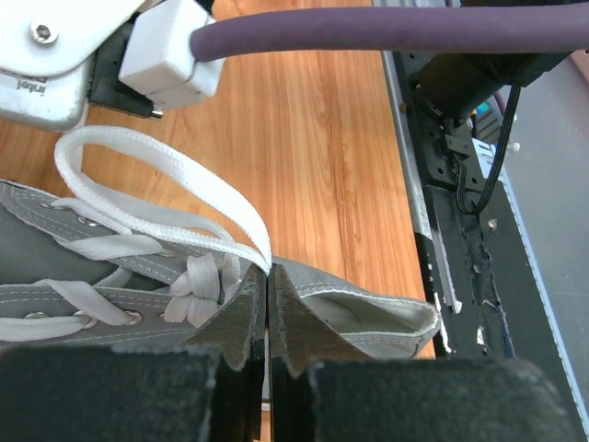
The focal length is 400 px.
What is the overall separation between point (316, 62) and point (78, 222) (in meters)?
0.266

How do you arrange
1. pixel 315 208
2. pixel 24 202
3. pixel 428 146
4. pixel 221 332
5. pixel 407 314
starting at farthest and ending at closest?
pixel 428 146 → pixel 315 208 → pixel 407 314 → pixel 24 202 → pixel 221 332

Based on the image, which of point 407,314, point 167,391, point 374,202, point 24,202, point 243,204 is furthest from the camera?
point 374,202

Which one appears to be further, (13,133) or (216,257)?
(13,133)

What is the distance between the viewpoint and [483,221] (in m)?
0.355

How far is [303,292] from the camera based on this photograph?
0.176 m

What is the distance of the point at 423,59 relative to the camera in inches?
16.47

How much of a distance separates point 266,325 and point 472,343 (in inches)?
9.76

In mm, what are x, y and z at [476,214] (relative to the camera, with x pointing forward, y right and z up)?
(349, 155, 6)

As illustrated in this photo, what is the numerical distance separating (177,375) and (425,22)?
7.6cm

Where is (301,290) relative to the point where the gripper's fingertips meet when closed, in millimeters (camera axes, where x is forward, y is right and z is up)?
(27, 13, -12)

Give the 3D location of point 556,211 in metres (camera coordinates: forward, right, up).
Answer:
(0.422, 0.269, 0.010)

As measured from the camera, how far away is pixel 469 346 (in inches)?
11.42

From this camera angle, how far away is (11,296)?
5.31 inches

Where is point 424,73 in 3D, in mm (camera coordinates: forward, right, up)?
(379, 121, 138)

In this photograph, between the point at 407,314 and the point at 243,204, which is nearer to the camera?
the point at 243,204

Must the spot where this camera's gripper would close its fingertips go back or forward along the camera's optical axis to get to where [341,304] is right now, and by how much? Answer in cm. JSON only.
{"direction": "forward", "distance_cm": 4.2}

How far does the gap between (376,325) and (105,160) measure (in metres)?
0.174

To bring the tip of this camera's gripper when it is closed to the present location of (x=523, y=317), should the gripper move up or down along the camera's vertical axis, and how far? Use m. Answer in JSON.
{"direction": "down", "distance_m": 0.058}

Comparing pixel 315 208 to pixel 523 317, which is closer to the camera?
pixel 315 208

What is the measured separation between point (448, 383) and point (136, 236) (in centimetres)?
14.0

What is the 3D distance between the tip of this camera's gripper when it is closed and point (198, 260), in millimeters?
28

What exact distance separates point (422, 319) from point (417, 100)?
257 millimetres

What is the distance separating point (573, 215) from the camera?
433mm

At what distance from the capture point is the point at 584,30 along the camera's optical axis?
75 mm

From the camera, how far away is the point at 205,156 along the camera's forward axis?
0.257 m

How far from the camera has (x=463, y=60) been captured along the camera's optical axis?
343mm
